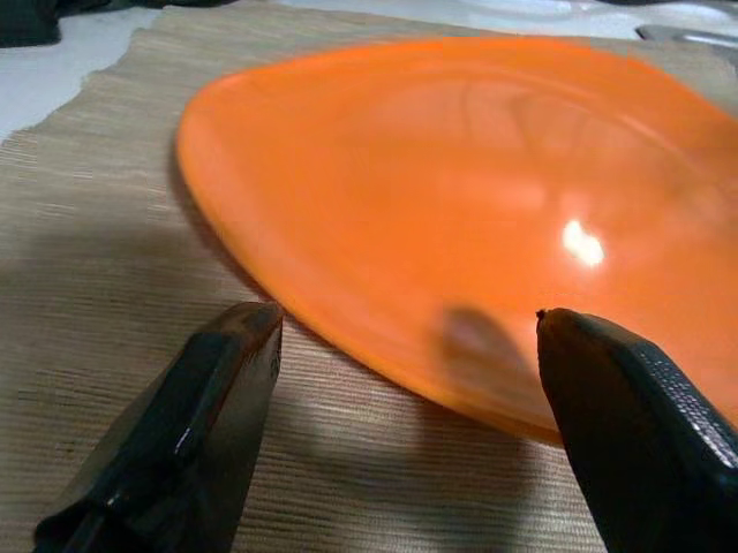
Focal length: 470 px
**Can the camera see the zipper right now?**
No

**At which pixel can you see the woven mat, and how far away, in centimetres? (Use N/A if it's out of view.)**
104,229, 14.3 centimeters

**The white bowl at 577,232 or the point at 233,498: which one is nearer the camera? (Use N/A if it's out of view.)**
N/A

